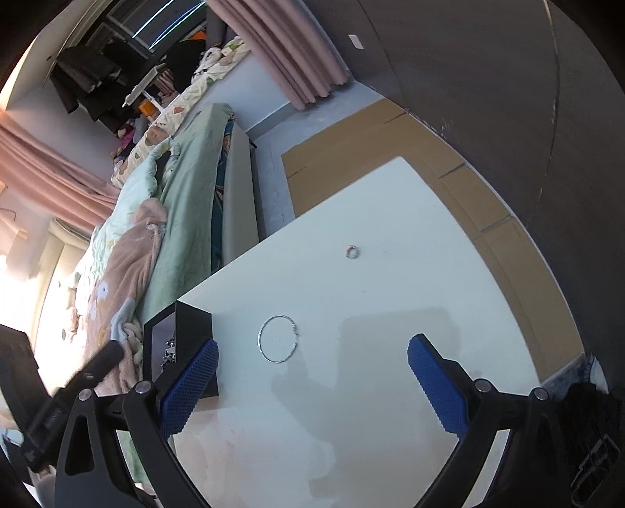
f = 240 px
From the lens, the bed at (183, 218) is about 563mm away.
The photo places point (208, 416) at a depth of 245mm.
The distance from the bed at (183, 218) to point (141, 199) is 319mm.
